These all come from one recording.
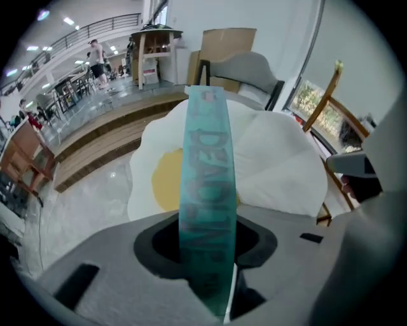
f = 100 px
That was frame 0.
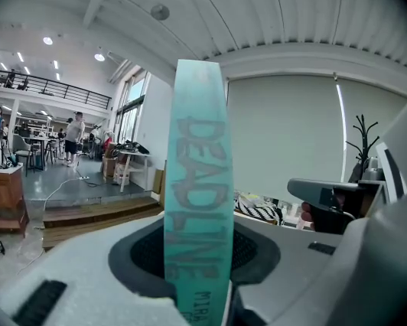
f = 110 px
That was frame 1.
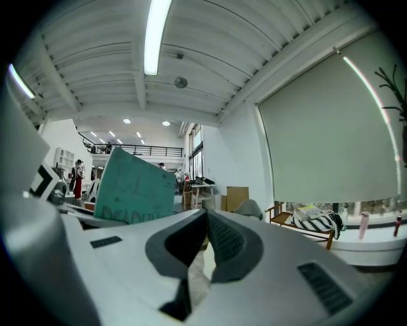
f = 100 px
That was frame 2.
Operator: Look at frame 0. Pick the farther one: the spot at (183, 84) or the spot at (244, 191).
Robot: Probably the spot at (183, 84).
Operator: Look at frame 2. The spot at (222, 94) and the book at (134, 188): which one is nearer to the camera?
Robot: The book at (134, 188) is the nearer one.
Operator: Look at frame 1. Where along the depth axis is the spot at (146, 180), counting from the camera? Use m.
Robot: The depth is 2.134 meters.
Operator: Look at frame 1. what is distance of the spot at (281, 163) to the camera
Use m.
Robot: 1.379 meters or so.
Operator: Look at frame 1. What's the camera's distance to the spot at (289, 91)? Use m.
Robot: Depth: 1.286 meters.
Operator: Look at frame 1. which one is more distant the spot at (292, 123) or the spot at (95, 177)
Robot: It would be the spot at (95, 177).
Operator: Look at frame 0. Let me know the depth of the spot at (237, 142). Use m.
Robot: 0.411 meters from the camera.
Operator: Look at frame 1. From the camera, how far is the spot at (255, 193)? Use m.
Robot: 1.538 meters.
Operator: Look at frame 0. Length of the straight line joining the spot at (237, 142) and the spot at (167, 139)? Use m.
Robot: Close to 0.336 meters.
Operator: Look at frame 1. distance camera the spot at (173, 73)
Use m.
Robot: Maybe 1.983 meters.
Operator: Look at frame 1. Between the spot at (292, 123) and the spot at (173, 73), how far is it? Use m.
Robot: Approximately 2.396 meters.
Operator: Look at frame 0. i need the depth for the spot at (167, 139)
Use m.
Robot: 0.452 meters from the camera.
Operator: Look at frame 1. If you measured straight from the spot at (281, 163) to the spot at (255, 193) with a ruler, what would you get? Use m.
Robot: They're about 0.525 meters apart.
